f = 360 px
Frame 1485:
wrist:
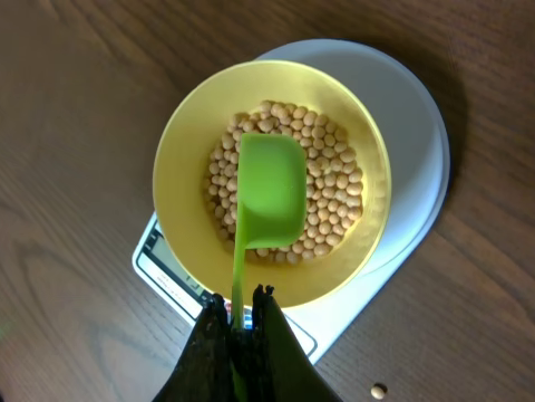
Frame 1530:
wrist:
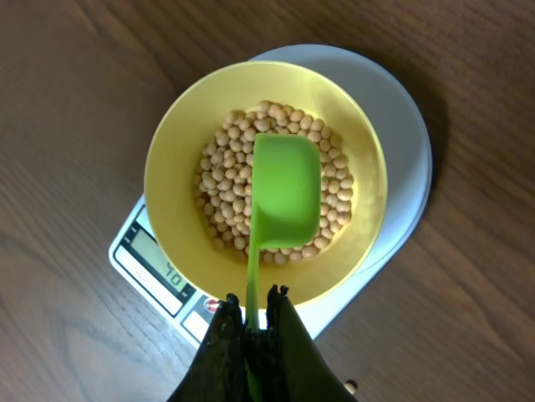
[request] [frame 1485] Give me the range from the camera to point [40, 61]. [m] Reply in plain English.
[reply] It's about 0.319 m away.
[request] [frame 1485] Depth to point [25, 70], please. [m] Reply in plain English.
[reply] Depth: 0.325 m.
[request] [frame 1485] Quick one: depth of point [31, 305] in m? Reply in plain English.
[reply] Close to 0.336 m.
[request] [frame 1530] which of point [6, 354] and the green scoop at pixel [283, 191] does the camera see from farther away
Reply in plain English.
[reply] Point [6, 354] is further away.
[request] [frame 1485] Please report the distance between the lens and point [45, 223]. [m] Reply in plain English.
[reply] The depth is 0.326 m.
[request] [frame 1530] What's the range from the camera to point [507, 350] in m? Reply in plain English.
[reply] It's 0.230 m away.
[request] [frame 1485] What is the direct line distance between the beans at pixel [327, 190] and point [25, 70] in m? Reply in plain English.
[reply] I get 0.319 m.
